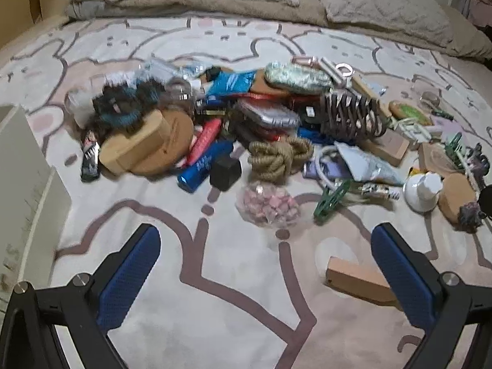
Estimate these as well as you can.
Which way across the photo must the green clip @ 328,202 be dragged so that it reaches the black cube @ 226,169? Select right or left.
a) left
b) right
a
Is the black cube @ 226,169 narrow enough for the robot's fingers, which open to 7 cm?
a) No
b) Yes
b
